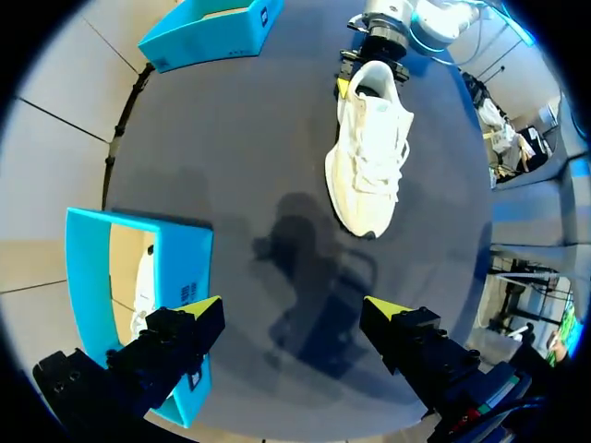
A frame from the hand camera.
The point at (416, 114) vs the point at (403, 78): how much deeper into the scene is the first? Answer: 7.7 centimetres.
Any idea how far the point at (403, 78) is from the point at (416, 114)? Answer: ~10.8 centimetres
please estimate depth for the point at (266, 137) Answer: Looks like 31.5 centimetres.
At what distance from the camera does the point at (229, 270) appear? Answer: The point at (229, 270) sits about 30.9 centimetres away.
